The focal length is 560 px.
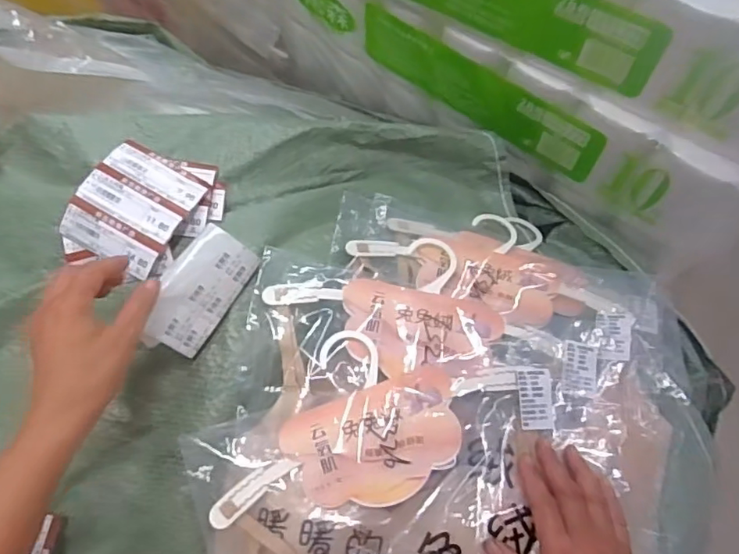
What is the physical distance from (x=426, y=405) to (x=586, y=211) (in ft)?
1.331

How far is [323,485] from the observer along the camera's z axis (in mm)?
452

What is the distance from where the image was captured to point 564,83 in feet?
1.988

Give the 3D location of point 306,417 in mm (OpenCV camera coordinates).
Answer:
(-52, 117, 465)

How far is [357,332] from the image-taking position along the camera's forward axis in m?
0.486

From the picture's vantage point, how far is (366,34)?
0.752 meters

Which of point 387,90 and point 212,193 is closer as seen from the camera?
point 212,193

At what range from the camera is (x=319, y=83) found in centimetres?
92.9

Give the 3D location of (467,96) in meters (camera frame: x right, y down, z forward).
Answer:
(0.124, -0.228, 0.702)

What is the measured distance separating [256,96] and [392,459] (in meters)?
0.513

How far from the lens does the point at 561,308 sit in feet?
1.808

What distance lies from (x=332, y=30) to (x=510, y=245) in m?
0.426

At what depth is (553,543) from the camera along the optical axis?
0.411m

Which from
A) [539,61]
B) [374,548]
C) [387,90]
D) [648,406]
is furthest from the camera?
[387,90]

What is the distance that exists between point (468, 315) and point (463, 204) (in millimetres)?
197

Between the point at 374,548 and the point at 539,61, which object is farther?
the point at 539,61

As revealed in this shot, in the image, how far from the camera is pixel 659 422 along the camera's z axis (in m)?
0.508

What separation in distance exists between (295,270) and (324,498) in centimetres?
19.7

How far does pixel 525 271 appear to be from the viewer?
0.570 meters

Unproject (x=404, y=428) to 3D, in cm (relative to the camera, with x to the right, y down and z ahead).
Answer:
(2.9, 12.5, 46.2)

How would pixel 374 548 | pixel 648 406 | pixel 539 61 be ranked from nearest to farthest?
1. pixel 374 548
2. pixel 648 406
3. pixel 539 61

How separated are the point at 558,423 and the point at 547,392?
28mm

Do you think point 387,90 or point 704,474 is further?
point 387,90
